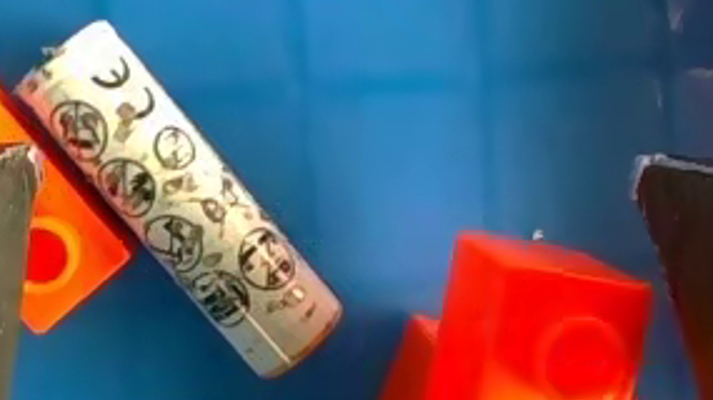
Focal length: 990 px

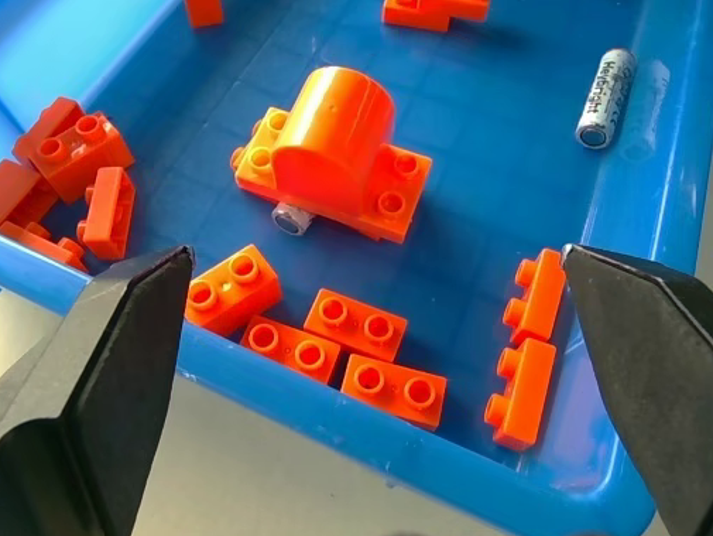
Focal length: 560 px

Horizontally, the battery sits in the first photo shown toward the left.
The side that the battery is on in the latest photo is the right.
